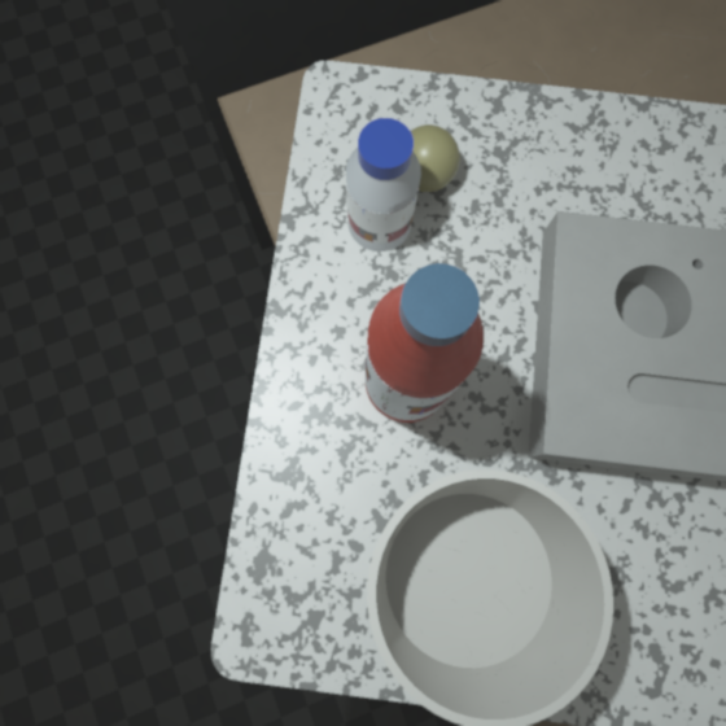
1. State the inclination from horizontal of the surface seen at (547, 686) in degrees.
84°.
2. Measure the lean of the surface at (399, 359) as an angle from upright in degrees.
23°.
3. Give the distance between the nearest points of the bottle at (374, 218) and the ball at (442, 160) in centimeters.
0.4 centimeters.
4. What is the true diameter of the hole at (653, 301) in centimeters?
4.7 centimeters.
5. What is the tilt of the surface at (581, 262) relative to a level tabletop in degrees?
0°.
